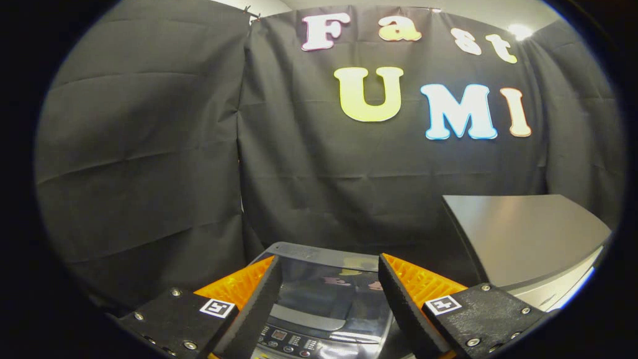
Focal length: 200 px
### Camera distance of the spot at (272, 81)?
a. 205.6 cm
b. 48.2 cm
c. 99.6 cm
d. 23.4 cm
b. 48.2 cm

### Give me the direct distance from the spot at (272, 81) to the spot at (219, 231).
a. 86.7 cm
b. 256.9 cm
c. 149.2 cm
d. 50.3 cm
d. 50.3 cm

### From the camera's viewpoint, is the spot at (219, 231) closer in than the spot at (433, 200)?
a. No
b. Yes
a. No

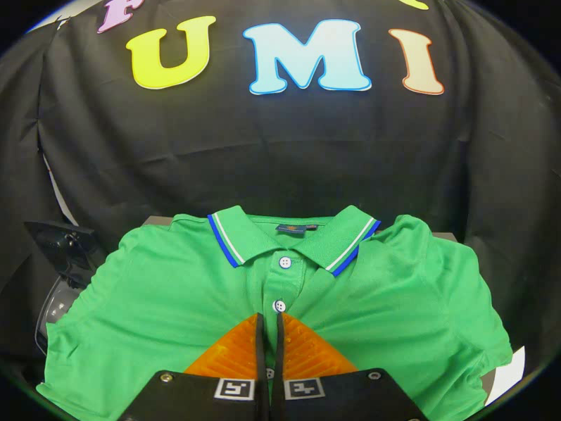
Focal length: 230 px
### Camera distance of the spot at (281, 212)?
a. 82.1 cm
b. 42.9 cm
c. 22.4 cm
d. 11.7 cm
a. 82.1 cm

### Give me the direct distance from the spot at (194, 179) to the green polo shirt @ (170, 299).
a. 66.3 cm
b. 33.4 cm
a. 66.3 cm

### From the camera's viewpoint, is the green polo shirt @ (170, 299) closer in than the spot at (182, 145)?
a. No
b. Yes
b. Yes

